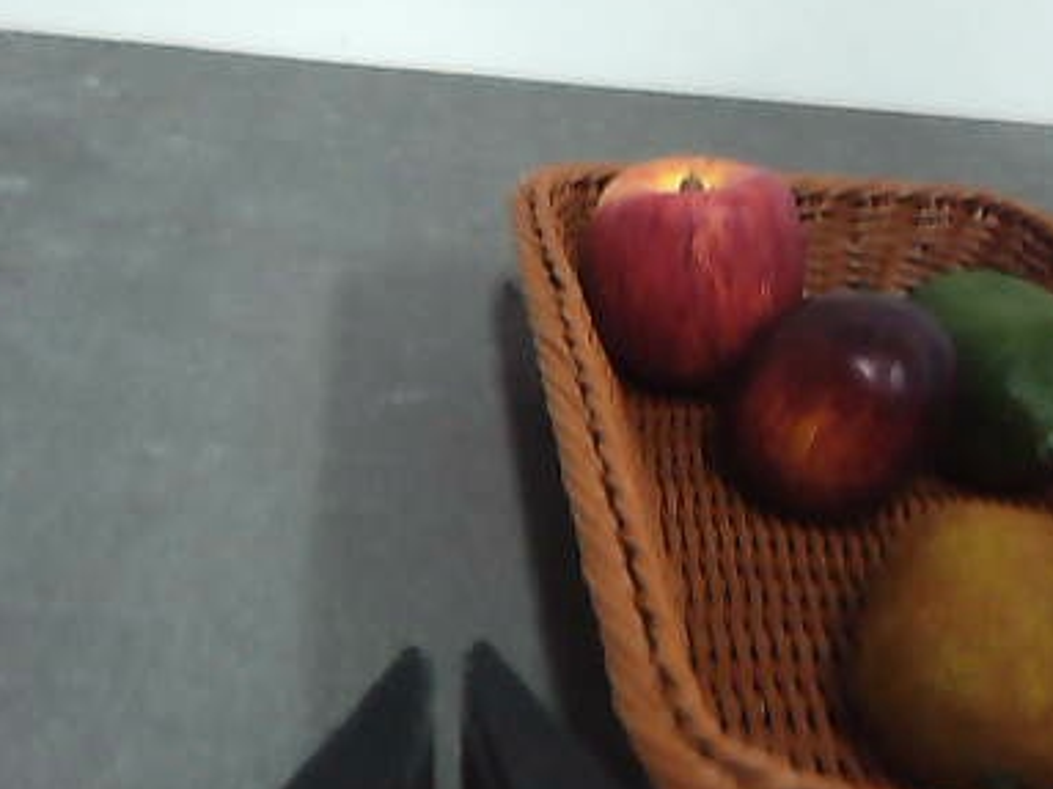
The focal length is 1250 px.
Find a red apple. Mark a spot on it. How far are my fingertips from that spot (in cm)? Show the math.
Where the fingertips would meet: at (459, 683), depth: about 12.3 cm
Red apple: at (691, 259), depth: about 37.1 cm
Ahead = object depth - fingertip depth = 37.1 - 12.3 = 24.8 cm
Right of the fingertips: about 7.1 cm
Down from the fingertips: about -6.7 cm
Distance = sqrt(ahead^2 + right^2 + down^2) = sqrt(24.8^2 + 7.1^2 + (-6.7)^2) = 26.7 cm
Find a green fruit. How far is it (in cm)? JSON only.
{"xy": [1013, 369], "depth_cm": 35.1}
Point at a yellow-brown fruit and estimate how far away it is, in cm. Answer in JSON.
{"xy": [1004, 644], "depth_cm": 25.3}
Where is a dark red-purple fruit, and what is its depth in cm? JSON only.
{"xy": [839, 397], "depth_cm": 32.8}
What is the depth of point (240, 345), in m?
0.431
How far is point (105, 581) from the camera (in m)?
0.321
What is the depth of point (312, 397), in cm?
40.5
